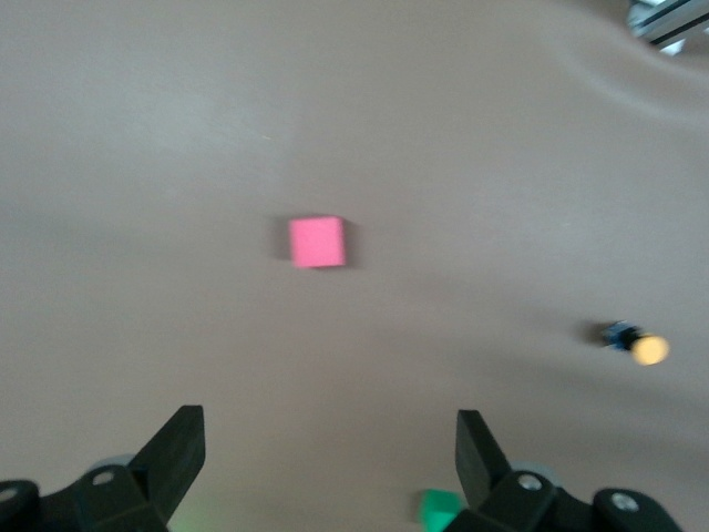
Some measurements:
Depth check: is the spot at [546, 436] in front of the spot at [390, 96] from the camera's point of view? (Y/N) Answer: N
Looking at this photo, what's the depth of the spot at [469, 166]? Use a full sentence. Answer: Looking through the camera, the spot at [469, 166] is about 59.0 cm away.
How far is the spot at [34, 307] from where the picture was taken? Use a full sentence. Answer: The distance between the lens and the spot at [34, 307] is 60.1 cm.
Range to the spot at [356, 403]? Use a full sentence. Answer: The distance between the lens and the spot at [356, 403] is 64.2 cm.
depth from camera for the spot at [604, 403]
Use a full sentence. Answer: The distance between the lens and the spot at [604, 403] is 65.5 cm.
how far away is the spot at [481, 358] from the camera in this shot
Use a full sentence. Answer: The estimated depth of the spot at [481, 358] from the camera is 63.6 cm.
